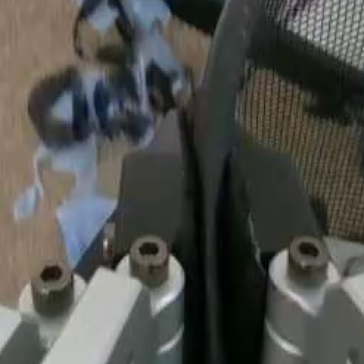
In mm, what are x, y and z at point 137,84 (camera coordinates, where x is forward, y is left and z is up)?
(440, 42, 68)

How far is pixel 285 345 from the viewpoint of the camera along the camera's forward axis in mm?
90

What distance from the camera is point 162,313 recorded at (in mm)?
87

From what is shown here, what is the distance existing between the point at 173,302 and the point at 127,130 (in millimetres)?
352

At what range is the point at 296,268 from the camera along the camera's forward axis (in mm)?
89

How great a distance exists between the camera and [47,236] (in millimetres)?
399

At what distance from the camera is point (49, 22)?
0.43 metres

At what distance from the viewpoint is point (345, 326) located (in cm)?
7.8

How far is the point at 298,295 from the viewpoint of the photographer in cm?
8.7

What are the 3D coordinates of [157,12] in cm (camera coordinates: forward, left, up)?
(45.1, 2.5, 12.1)

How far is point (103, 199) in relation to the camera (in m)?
0.42

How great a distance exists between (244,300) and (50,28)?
0.38 m

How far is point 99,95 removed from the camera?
1.410ft

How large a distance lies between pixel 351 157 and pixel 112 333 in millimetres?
480

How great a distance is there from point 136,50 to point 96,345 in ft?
1.28

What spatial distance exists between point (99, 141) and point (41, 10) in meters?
0.11

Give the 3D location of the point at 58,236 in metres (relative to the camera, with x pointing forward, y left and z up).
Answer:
(0.402, 0.105, -0.034)
